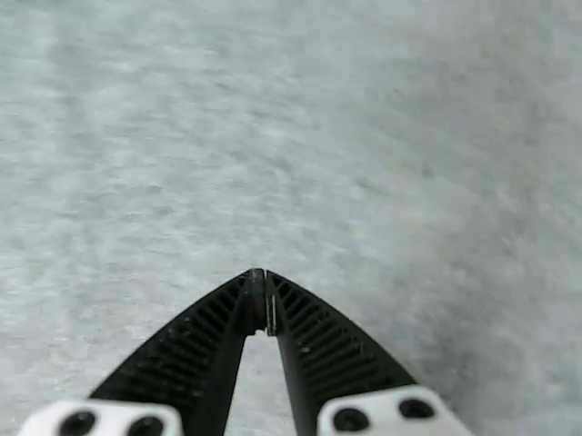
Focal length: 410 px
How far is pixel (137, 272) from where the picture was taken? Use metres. 0.250 metres
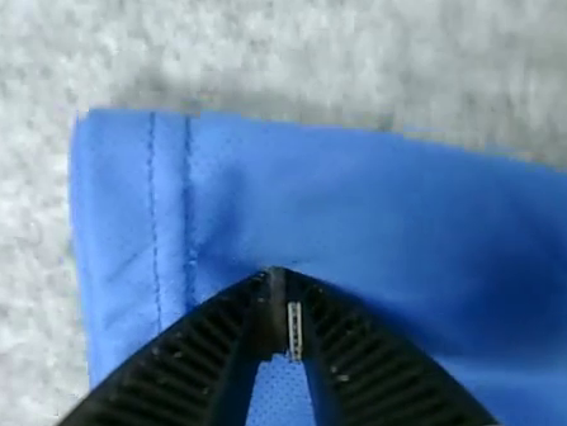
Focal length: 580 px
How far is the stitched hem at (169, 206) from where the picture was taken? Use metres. 0.120 metres
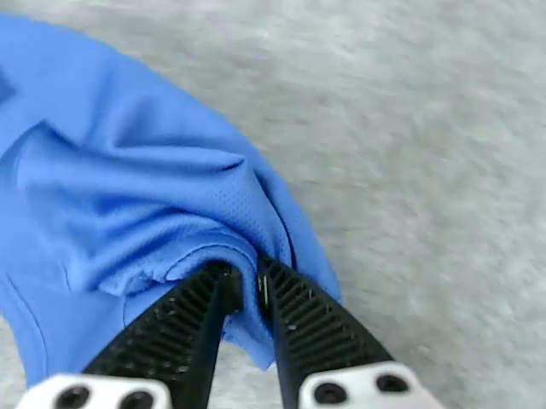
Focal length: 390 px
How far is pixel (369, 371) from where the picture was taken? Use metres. 0.076 metres
